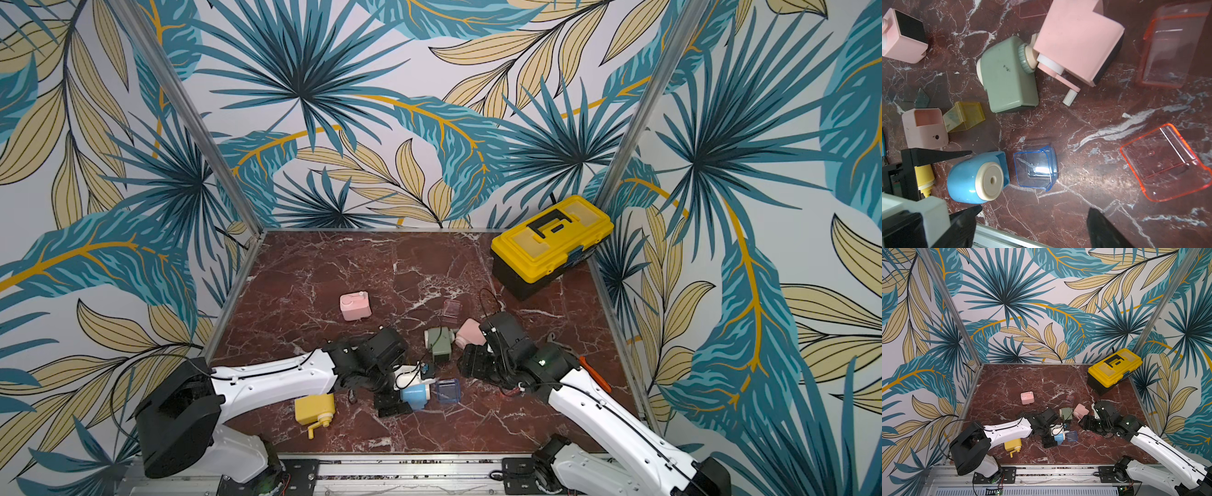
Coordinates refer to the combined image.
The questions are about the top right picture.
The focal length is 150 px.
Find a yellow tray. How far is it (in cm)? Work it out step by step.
Position in the image: (964, 117)
Edges: (944, 120), (982, 110)
Span in the image = √((982 − 944)² + (120 − 110)²) = 39 px
Actual span ≈ 6.8 cm
Depth = focal length × actual span ÷ span in the image = 150 × 6.8 ÷ 39 = 26.2 cm
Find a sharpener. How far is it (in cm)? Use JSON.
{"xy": [975, 178], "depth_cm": 19.5}
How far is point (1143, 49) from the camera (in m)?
0.167
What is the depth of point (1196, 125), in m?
0.155
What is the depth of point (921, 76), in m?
0.349
